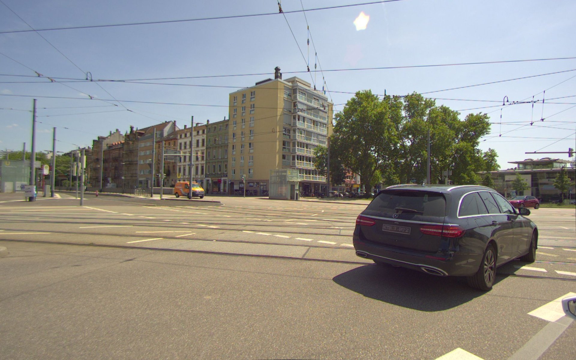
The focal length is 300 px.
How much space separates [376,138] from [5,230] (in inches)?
1946

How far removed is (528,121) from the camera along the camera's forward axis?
694 inches

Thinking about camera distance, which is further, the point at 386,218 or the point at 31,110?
the point at 31,110

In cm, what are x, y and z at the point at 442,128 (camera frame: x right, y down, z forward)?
(2686, -902, 5194)

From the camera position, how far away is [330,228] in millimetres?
9983

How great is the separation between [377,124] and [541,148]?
22197 millimetres

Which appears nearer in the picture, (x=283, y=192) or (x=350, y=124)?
(x=283, y=192)

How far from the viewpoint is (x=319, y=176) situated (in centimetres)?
6836

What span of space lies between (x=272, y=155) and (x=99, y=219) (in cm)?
4899

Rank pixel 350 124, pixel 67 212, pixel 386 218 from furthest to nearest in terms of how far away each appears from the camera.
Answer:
1. pixel 350 124
2. pixel 67 212
3. pixel 386 218

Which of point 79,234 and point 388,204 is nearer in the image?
point 388,204

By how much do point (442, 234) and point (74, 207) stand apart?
60.6ft

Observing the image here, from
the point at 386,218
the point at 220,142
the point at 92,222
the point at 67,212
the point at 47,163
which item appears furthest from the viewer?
the point at 220,142

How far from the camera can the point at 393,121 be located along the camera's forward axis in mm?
57371

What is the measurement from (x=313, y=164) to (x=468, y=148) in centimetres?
2803

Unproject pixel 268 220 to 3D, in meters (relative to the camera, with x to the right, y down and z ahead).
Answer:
(-0.86, 1.48, 11.97)

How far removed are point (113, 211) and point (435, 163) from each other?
54.6 metres

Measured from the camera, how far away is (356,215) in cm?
411

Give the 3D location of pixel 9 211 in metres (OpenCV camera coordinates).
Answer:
(-12.25, 1.24, 12.87)

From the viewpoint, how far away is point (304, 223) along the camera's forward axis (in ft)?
36.6

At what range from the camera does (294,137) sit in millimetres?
61610

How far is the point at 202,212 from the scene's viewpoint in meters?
14.8

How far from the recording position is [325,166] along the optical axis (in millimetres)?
56800
